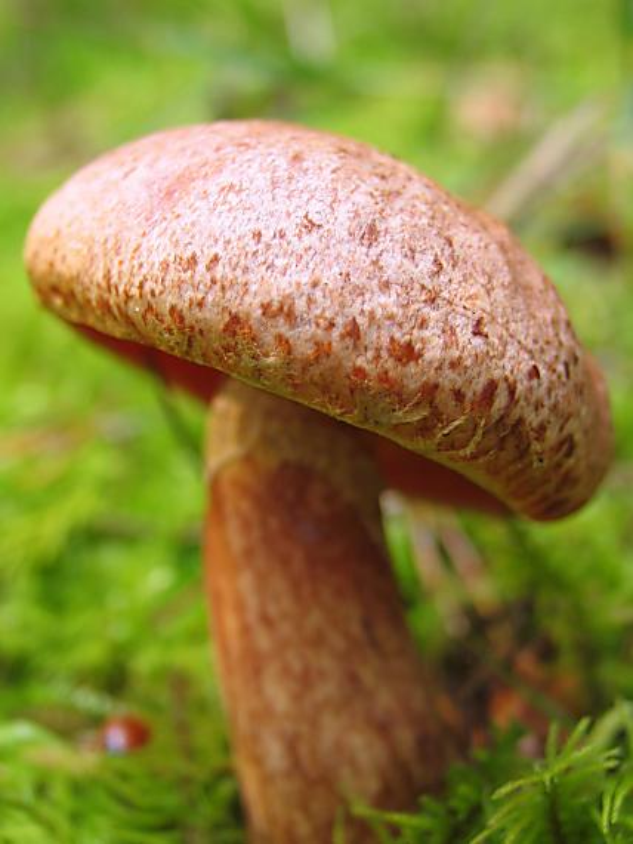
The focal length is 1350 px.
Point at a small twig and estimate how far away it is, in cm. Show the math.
Pixel: (552, 162)
Edges: (496, 215), (605, 110)
Size in the image = sqrt((605 - 496)^2 + (215 - 110)^2) = 151 px
Physical size ≈ 4.0 cm
Depth = focal length * physical size / size in the image = 1350 * 4.0 / 151 = 35.8 cm
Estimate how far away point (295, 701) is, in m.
0.210
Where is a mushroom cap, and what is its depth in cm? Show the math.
Pixel: (336, 298)
Edges: (70, 182), (607, 418)
Size in the image = sqrt((607 - 70)^2 + (418 - 182)^2) = 587 px
Physical size ≈ 7.9 cm
Depth = focal length * physical size / size in the image = 1350 * 7.9 / 587 = 18.2 cm
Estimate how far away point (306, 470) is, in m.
0.214
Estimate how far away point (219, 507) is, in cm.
21.7
